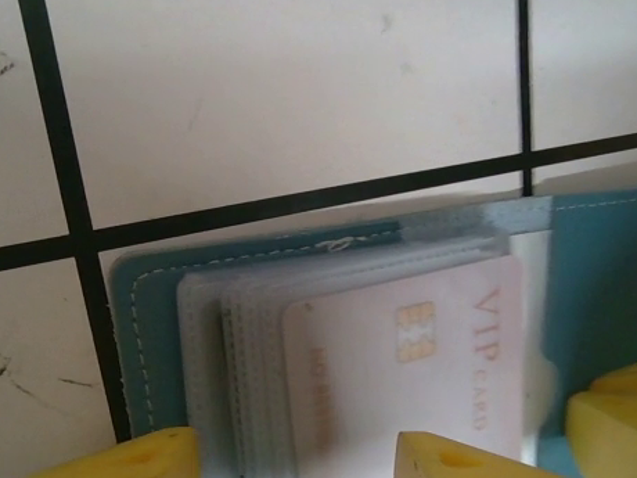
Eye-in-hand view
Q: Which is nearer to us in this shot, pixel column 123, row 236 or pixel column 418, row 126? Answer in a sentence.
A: Of the two, pixel column 123, row 236 and pixel column 418, row 126, the one nearest the camera is pixel column 123, row 236.
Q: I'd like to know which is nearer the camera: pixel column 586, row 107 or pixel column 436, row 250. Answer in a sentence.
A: Pixel column 586, row 107 and pixel column 436, row 250 differ in depth, and the closer of them is pixel column 436, row 250.
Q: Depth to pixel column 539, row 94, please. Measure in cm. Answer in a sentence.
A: Along the camera's viewing axis, pixel column 539, row 94 is 13.1 centimetres out.
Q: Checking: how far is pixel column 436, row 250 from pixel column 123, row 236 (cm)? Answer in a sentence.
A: The distance separating pixel column 436, row 250 and pixel column 123, row 236 is roughly 6.1 centimetres.
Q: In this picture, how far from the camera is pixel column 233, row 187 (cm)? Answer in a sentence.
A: The distance from the camera to pixel column 233, row 187 is 10.3 centimetres.
